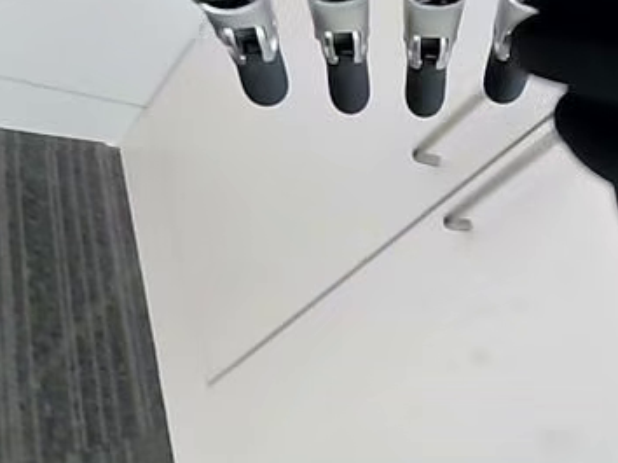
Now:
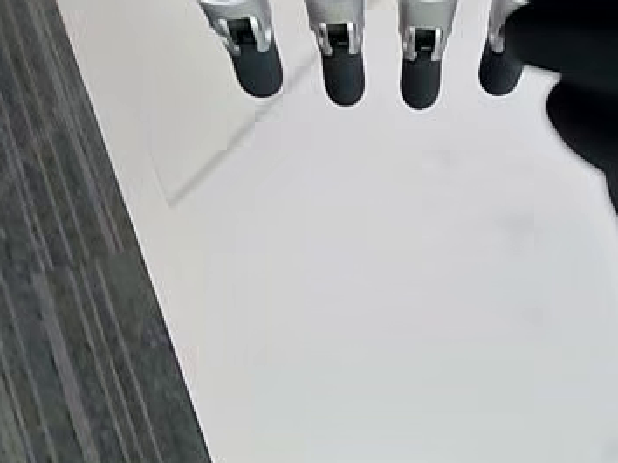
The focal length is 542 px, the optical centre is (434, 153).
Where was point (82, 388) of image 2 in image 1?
out of view
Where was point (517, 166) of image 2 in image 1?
[550, 375]
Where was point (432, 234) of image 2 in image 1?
[468, 435]
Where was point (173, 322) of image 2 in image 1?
out of view
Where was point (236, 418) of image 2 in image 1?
out of view
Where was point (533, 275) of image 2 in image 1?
out of view
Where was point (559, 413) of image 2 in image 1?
out of view
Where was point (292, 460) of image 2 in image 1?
out of view
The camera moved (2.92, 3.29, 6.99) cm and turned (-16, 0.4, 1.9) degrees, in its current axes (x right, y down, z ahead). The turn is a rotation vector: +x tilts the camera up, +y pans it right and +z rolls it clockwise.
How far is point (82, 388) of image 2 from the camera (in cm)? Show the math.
Same point in image 1: out of view, so can't triangulate
Depth ≈ 50.5 cm
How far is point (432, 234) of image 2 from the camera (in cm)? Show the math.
Same point in image 1: (468, 435)
Lens distortion: small
With the camera's turn undone = (468, 435) rotated by (16, -0.4, -1.9) degrees = (467, 262)
Shift in x = 467 - 432 = 35 px
Pixels from centre = 467 - 434 = 33 px
Depth = (focal length * move right - pixels from centre * move ahead) / shift = (542 * 2.92 - 33 * 6.99) / 35 = (1582.64 - 230.67) / 35 = 1351.97 / 35 = 38.6 cm
